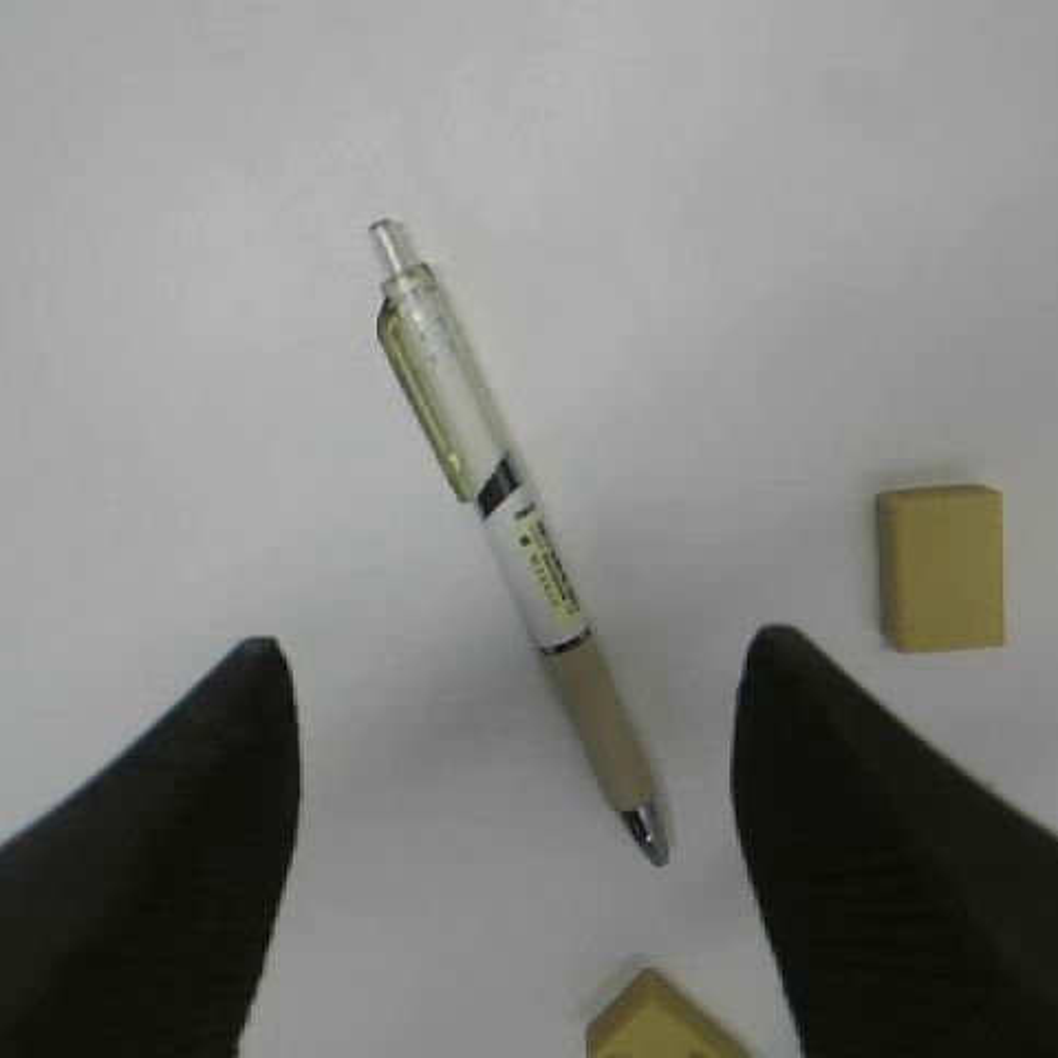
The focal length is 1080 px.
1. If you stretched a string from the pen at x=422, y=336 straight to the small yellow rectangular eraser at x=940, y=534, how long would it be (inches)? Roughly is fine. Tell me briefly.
That's roughly 4 inches.
